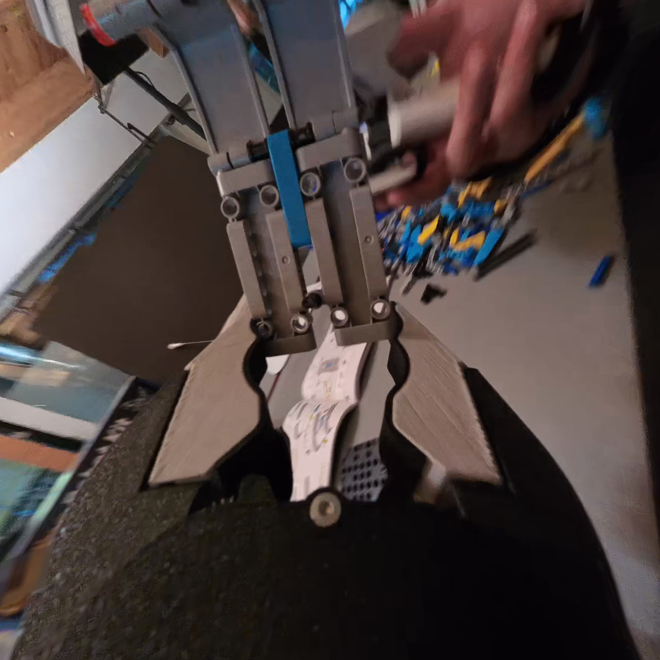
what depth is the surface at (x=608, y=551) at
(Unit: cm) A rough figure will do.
Roughly 13 centimeters

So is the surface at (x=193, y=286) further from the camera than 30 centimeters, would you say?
Yes

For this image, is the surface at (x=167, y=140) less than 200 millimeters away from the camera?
No

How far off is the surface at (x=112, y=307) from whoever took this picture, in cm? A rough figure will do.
Roughly 48 centimeters

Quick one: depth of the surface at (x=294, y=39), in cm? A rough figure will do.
Roughly 8 centimeters

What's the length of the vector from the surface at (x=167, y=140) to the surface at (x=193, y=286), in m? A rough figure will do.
Roughly 0.31 meters

